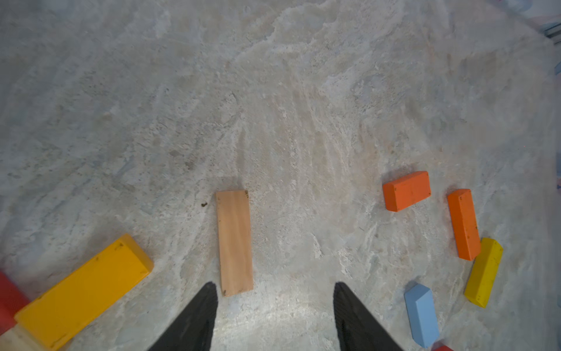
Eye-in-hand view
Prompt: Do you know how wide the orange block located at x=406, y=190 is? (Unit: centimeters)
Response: 3.3 cm

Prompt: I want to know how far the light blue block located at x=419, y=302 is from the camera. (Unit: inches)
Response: 9.1 in

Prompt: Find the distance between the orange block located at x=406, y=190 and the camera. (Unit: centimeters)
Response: 22.2 cm

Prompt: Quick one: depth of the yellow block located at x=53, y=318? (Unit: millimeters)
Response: 114 mm

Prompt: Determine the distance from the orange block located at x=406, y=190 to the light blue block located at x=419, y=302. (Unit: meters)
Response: 0.126 m

